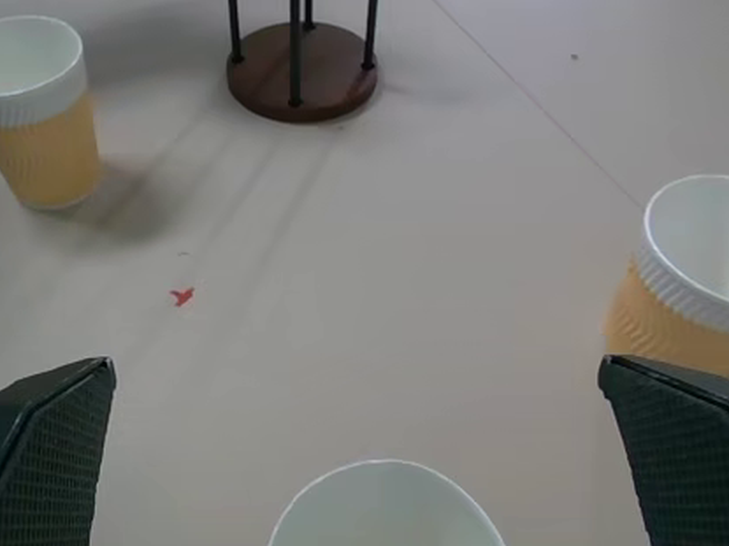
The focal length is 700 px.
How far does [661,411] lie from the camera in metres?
0.092

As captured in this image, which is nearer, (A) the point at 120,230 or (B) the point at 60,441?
(B) the point at 60,441

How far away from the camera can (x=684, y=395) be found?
3.40 inches

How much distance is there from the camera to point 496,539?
0.677 ft

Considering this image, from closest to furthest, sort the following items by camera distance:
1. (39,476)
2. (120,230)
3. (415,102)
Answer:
1. (39,476)
2. (120,230)
3. (415,102)

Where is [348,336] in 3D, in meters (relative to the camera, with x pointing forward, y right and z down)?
(0.347, -0.008, 0.032)

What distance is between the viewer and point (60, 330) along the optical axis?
0.335 metres

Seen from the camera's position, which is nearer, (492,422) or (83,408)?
(83,408)

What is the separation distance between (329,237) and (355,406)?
0.351 ft

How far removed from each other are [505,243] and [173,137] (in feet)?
0.700

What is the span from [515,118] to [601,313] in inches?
6.26

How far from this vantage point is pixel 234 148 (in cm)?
43.2

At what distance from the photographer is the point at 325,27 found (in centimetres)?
51.2

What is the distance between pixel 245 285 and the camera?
1.189ft

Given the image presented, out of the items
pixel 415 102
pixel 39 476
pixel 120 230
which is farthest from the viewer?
pixel 415 102

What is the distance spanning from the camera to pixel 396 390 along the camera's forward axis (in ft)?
1.083

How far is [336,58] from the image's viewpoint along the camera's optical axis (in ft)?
1.595

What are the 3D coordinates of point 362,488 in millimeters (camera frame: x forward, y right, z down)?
(219, -1, 69)

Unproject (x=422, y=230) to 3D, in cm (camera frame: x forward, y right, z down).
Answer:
(39.8, 3.2, -2.3)

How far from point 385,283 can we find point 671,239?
0.135 metres

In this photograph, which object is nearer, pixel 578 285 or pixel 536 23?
pixel 578 285

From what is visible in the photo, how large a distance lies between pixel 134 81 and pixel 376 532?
358mm
